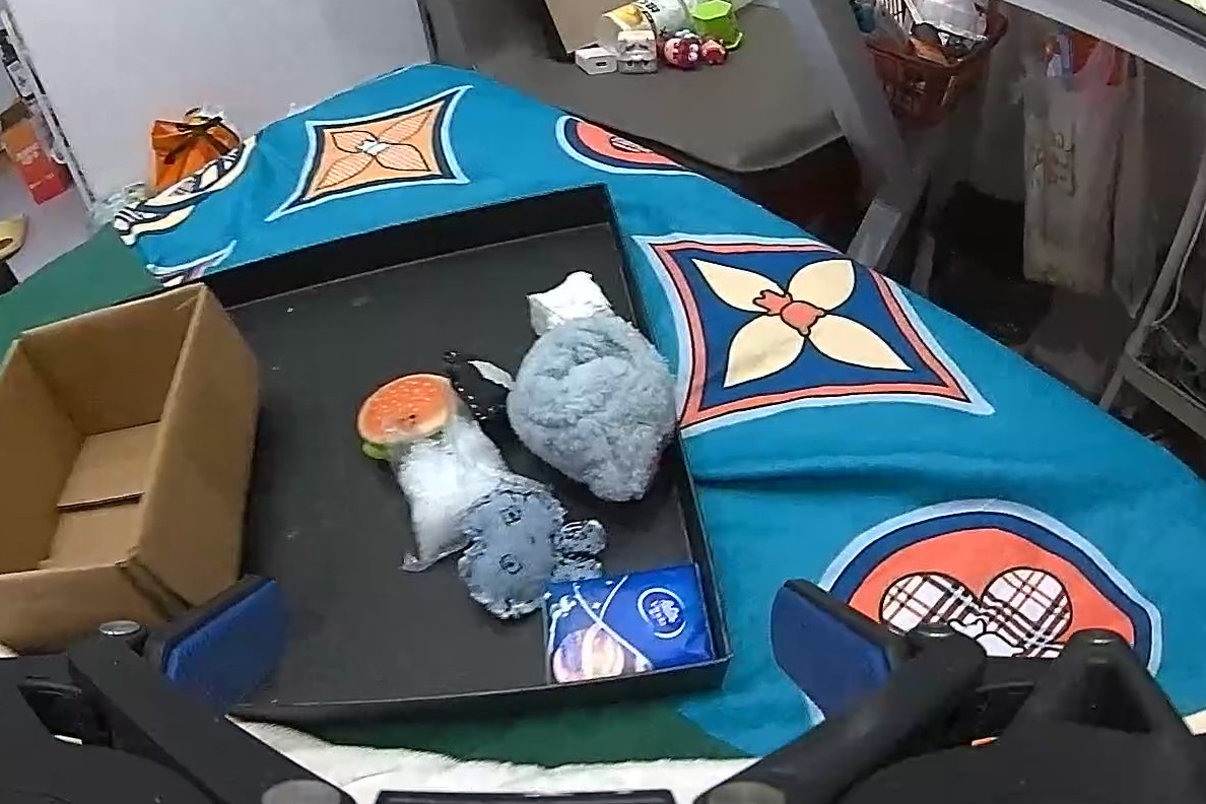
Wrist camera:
Could you figure out which of the blue packet at (643, 621) and the black tray at (338, 320) is farther away? black tray
How long is the blue packet at (643, 621) at its longest point (cm)? Number only. 7
